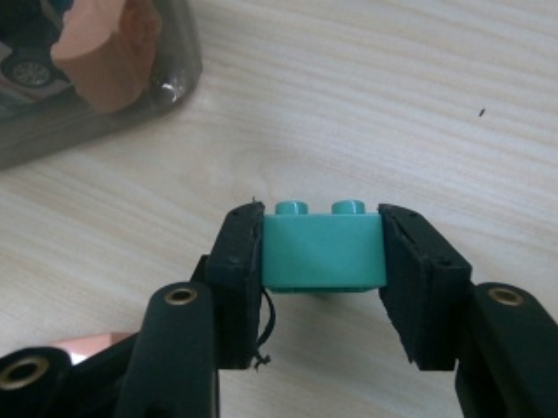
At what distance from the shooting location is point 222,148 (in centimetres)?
16.1

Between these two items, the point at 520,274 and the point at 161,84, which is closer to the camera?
the point at 520,274

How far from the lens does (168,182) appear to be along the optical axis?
0.158m

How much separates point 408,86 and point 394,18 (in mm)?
39

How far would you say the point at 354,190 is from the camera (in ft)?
0.499

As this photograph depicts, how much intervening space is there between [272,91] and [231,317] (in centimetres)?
12.0

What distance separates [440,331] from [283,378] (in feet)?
0.244

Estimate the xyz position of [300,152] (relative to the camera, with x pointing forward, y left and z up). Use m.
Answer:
(0.159, -0.009, 0.024)

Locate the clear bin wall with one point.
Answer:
(51, 122)

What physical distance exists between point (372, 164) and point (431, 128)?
3.1 centimetres

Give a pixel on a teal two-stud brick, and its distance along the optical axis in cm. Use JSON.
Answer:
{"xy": [321, 249], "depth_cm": 9.4}

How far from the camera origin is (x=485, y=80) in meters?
0.165

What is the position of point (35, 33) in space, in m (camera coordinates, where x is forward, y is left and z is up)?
(0.136, 0.086, 0.062)

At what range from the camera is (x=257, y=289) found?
85mm

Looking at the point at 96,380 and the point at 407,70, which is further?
the point at 407,70

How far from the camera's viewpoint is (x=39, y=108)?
0.166 metres

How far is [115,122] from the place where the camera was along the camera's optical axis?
0.167 m

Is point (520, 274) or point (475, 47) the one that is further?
point (475, 47)

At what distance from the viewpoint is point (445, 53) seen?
0.562 ft
